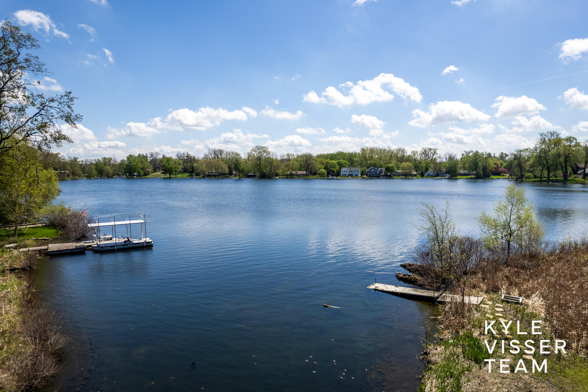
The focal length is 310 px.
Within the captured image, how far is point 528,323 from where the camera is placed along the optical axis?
13.7m

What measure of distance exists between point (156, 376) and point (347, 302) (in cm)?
1090

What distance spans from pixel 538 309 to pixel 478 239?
46.5ft

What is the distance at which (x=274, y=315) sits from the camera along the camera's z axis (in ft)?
55.0

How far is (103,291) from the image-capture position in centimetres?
2006

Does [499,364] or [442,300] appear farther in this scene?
[442,300]

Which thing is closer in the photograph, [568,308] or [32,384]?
[32,384]

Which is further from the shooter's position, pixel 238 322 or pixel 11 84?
pixel 11 84

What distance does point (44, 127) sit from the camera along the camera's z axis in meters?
21.0

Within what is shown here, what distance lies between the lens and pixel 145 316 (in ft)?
53.9

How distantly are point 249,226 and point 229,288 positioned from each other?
20528 mm

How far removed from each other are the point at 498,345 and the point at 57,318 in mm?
20310

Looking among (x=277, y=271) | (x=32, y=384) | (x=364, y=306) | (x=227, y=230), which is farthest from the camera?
(x=227, y=230)

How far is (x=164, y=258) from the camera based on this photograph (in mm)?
27359

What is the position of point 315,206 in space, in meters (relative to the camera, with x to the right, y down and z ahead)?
(4.13, 1.99, 60.41)

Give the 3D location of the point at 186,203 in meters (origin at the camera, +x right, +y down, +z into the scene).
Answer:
(-22.53, 1.49, 65.25)

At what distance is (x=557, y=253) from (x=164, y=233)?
38128mm

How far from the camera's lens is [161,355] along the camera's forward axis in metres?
13.0

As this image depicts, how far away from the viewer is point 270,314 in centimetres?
1686

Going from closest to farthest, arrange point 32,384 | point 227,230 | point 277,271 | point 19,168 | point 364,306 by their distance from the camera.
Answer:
point 32,384 < point 364,306 < point 277,271 < point 19,168 < point 227,230

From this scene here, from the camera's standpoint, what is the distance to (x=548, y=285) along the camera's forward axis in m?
16.6

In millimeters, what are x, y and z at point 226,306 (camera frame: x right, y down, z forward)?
(-3821, 6279, 17656)

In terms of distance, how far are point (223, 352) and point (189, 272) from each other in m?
11.4
